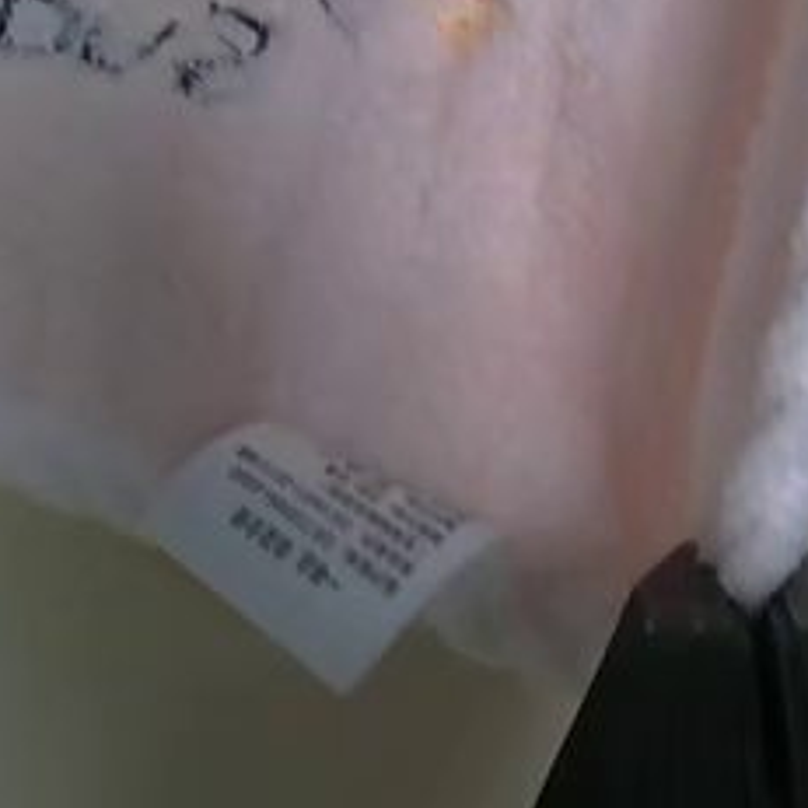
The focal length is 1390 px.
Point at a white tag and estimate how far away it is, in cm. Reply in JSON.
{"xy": [330, 554], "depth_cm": 16.0}
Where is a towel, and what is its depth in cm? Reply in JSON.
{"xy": [82, 29], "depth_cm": 17.4}
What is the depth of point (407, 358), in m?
0.176
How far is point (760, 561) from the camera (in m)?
0.139
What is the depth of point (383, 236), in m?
0.176
